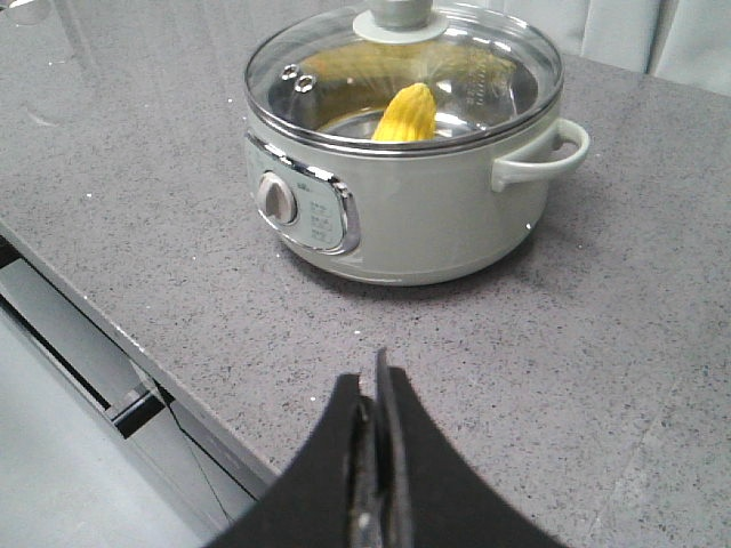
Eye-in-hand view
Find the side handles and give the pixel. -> (543,154)
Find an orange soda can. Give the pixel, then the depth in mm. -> I can't find the orange soda can in this picture.
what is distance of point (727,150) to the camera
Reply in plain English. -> Point (727,150) is at a depth of 566 millimetres.
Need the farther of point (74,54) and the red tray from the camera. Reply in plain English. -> This image doesn't seem to have a red tray in it.
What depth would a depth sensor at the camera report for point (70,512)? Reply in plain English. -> In this image, the depth of point (70,512) is roughly 991 millimetres.
